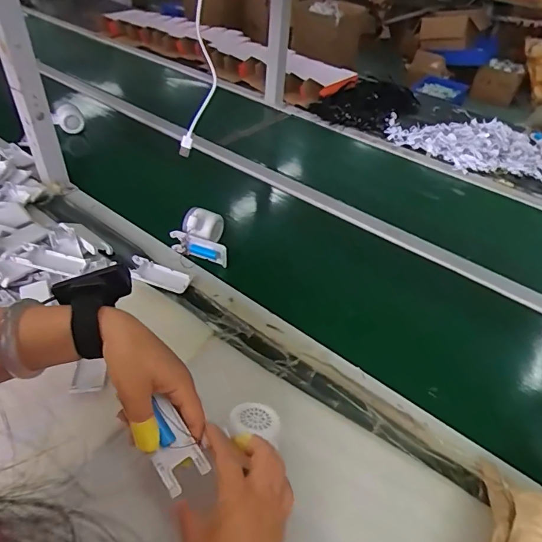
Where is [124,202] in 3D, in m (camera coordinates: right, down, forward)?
(-0.438, -0.204, 1.286)

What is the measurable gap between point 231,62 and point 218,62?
0.05 meters

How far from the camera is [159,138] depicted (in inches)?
45.16

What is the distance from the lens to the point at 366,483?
1.515 feet

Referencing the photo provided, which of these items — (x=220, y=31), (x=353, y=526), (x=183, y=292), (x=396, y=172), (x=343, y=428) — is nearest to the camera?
(x=353, y=526)

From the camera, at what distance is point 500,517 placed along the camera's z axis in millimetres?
408

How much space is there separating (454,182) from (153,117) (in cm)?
77.3

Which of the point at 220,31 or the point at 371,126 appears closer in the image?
the point at 371,126

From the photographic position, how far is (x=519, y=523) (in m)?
0.39

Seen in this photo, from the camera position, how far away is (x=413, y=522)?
43.8 centimetres

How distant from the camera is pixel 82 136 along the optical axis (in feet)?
3.39

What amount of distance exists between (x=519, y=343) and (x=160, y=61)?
1388 mm

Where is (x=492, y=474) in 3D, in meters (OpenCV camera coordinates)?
(0.241, 0.221, 0.467)

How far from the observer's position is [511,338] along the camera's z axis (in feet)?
2.29

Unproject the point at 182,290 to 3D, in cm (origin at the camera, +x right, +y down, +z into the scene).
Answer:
(-13.6, 3.0, 66.2)

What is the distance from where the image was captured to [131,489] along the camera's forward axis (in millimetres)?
441

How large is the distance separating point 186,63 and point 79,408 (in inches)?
50.55

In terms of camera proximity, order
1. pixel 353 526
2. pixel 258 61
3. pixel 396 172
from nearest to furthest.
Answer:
pixel 353 526
pixel 396 172
pixel 258 61

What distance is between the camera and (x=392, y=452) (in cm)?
49.2

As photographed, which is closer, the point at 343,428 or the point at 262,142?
the point at 343,428

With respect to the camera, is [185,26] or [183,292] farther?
[185,26]

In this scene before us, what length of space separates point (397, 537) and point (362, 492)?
0.05 m

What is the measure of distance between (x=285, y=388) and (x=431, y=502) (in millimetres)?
203
